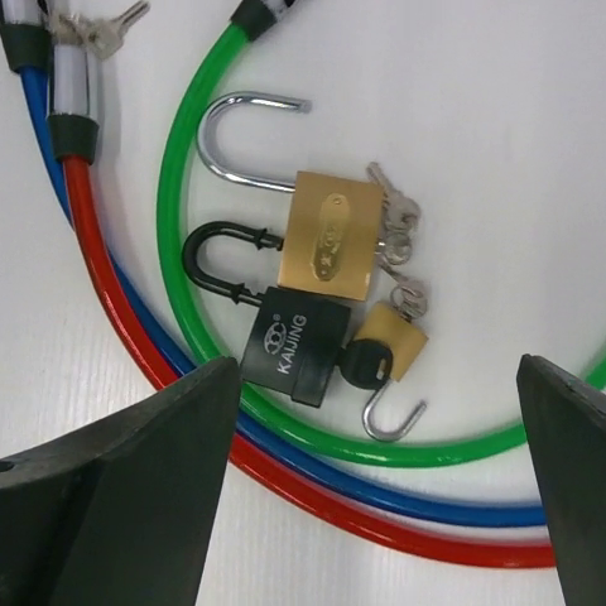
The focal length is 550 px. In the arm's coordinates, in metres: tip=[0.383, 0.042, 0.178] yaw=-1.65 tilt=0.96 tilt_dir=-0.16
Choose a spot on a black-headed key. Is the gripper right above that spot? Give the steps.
Black-headed key: at (362, 368)
Going straight down, the gripper lands at: (351, 354)
Gap right in the image ≈ 0.007 m
Gap up in the image ≈ -0.008 m
Image right, in the arm's axes = (cos(yaw), sin(yaw)) = (cos(-1.65), sin(-1.65)) = (-0.079, -0.997)
Image up, in the arm's axes = (-sin(yaw), cos(yaw)) = (0.997, -0.079)
Move = gap right · image right + gap up · image up = 0.007 · (-0.079, -0.997) + (-0.008) · (0.997, -0.079) = (-0.009, -0.006) m
New position = tip + move = (0.383, 0.042) + (-0.009, -0.006) = (0.374, 0.036) m
Distance to move = √((-0.009)² + (-0.006)²) = 0.011 m
Lined up (within 0.02 m)? 0.011 < 0.02, so yes
